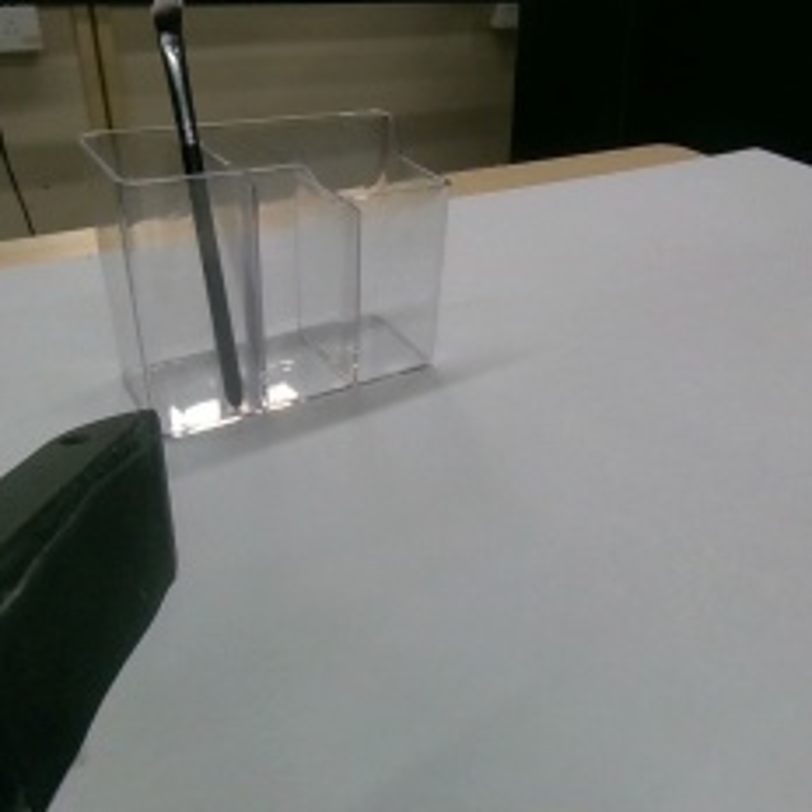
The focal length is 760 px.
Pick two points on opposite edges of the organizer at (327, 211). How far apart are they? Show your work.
Actual size: about 11.4 cm
Edge pixels: (257, 120), (301, 400)
Size in the image = sqrt((301 - 257)^2 + (400 - 120)^2) = 283 px
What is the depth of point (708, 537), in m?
0.267
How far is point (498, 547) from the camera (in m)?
0.255
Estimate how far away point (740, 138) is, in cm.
133.1
